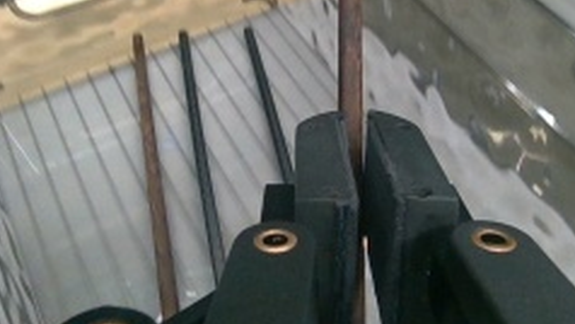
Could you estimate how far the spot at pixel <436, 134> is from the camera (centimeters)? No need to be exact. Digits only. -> 19
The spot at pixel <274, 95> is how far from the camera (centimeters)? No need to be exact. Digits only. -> 24
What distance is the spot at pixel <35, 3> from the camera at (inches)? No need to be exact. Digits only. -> 9
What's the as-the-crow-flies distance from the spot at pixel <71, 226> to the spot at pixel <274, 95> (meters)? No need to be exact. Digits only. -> 0.10
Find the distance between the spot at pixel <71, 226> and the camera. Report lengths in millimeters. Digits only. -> 203
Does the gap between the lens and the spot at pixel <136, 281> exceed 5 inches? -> Yes.
